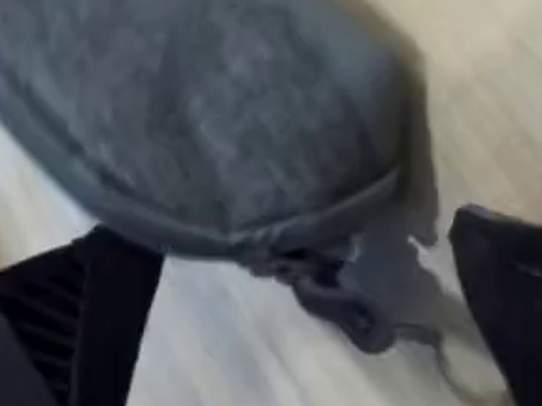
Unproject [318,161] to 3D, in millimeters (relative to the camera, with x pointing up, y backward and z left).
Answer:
(11, -180, -12)

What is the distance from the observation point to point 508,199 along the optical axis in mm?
185

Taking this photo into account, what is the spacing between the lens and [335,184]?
0.180 metres

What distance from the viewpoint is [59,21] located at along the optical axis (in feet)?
0.668

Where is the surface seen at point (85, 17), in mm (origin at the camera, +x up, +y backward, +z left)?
(54, -203, 53)

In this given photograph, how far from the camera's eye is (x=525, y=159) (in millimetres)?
180

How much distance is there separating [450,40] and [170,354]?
19.6 centimetres

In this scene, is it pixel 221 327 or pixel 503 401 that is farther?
pixel 221 327

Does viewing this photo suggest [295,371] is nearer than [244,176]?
No

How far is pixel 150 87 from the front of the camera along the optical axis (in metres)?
0.192

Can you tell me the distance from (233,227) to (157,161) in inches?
1.08

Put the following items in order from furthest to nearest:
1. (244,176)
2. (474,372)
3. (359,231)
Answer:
1. (359,231)
2. (474,372)
3. (244,176)

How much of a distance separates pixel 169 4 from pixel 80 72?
0.104ft

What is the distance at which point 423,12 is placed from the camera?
0.633ft

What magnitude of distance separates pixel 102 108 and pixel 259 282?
10.1 centimetres

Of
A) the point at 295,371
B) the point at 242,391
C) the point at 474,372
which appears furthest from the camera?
the point at 242,391

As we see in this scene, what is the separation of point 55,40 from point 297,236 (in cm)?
9.1

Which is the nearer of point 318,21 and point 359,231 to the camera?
point 318,21

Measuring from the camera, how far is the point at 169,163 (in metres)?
0.186

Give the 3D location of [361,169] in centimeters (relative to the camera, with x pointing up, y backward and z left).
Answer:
(0.9, -18.4, -2.4)

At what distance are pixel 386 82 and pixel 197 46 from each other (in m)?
0.054

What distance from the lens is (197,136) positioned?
0.613 ft

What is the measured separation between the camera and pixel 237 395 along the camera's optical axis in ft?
0.947
